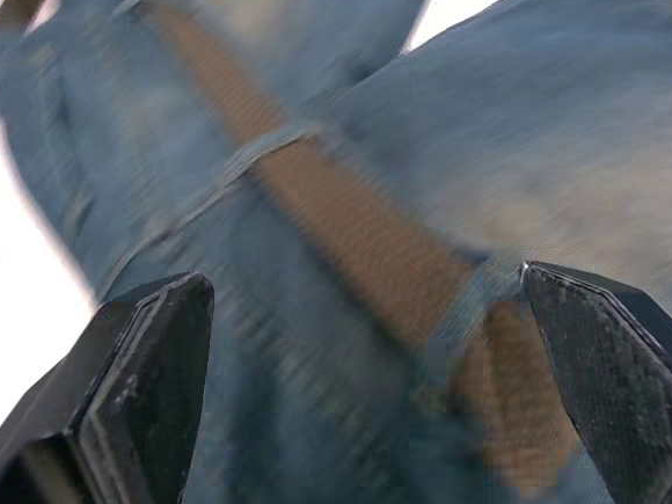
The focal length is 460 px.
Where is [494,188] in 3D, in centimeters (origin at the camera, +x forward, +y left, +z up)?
(20.0, -7.0, 2.8)

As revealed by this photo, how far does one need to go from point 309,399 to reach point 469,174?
123 millimetres

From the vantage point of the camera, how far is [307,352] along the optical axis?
0.478 feet

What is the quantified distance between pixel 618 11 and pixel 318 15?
0.163 m

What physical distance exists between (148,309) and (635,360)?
2.96 inches

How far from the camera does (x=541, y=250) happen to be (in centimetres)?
18.2

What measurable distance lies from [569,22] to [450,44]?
0.203 ft

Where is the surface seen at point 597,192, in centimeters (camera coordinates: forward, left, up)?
(19.5, -11.3, 2.6)

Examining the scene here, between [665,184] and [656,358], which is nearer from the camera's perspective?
[656,358]

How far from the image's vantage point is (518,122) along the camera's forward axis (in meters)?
0.215

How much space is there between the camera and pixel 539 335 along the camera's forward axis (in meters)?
0.116

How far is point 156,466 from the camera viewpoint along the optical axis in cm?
6.7

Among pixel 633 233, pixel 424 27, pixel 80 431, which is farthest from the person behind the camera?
pixel 424 27

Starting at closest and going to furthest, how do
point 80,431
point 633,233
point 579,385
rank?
1. point 80,431
2. point 579,385
3. point 633,233

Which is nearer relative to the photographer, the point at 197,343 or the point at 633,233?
the point at 197,343

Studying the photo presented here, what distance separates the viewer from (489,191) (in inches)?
7.82

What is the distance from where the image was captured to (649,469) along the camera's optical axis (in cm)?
6.5

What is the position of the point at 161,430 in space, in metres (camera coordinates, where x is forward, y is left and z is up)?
(0.068, 0.026, -0.027)

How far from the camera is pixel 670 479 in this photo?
61mm

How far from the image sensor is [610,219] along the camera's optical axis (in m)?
0.189

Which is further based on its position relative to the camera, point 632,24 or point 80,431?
point 632,24

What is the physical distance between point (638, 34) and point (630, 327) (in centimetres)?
22.4

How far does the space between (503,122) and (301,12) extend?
0.143 m
